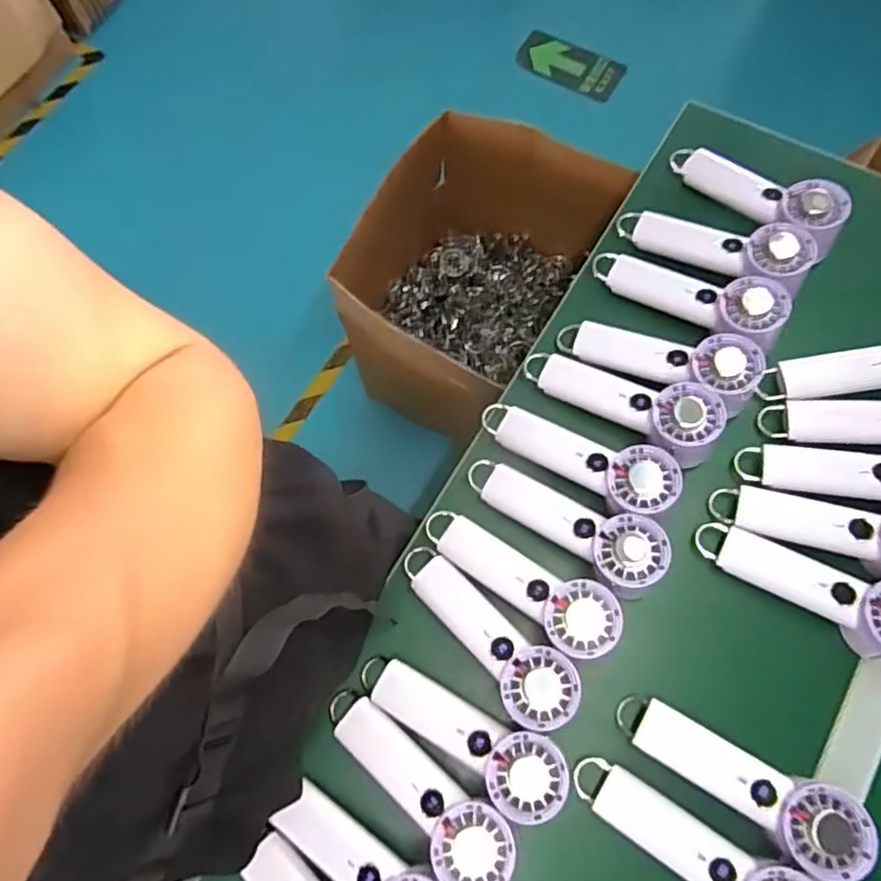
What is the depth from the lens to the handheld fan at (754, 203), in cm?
69.5
